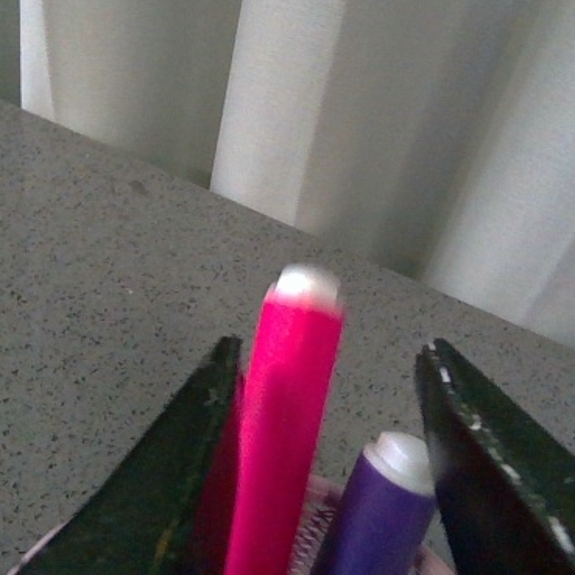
Suppose a bug flipped the camera feed horizontally. Would the pink pen at (279,433) then show up to the left or right of the purple pen at (368,513)?
Right.
Suppose the pink pen at (279,433) is rotated so it points at the purple pen at (368,513). Does it then point right or left in the camera's view?
Right.
